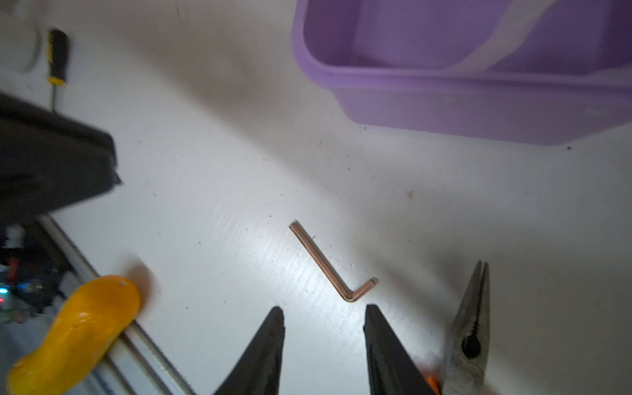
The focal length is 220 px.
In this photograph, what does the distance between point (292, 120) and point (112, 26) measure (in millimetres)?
265

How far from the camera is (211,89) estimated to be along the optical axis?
8.10 inches

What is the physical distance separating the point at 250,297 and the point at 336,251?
0.081 meters

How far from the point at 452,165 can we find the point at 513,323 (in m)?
0.093

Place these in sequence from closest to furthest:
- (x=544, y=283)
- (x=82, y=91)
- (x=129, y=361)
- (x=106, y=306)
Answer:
1. (x=544, y=283)
2. (x=106, y=306)
3. (x=129, y=361)
4. (x=82, y=91)

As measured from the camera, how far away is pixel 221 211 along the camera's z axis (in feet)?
0.632

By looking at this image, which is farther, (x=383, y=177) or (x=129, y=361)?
(x=129, y=361)

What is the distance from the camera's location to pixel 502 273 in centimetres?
13.0

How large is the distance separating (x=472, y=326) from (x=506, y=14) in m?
0.175

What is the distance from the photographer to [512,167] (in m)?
0.132

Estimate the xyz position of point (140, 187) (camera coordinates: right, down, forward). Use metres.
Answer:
(-0.186, -0.004, 0.225)

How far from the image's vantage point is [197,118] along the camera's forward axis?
0.208 meters

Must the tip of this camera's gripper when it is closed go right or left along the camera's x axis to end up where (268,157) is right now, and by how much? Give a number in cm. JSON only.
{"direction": "left", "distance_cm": 4.4}

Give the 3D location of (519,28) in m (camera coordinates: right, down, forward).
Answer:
(0.118, -0.093, 0.134)

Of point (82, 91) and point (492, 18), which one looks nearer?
point (492, 18)

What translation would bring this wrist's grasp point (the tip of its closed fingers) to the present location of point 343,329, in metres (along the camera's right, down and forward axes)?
(0.015, 0.040, 0.061)

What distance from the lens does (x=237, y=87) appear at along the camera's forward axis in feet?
0.646

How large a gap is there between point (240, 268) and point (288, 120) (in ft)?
0.395

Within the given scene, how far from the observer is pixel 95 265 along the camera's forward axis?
9.29 inches

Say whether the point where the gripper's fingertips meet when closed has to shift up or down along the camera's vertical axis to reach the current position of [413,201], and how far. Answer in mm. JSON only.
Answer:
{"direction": "up", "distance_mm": 45}

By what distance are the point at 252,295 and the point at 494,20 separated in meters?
0.245

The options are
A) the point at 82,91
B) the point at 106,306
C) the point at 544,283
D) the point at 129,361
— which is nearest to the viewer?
the point at 544,283

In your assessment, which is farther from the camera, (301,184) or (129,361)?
(129,361)

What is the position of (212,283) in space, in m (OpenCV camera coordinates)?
(-0.096, 0.074, 0.190)

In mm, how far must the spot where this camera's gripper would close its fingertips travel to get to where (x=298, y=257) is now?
77

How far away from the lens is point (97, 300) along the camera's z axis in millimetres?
182

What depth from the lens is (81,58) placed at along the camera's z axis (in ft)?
0.887
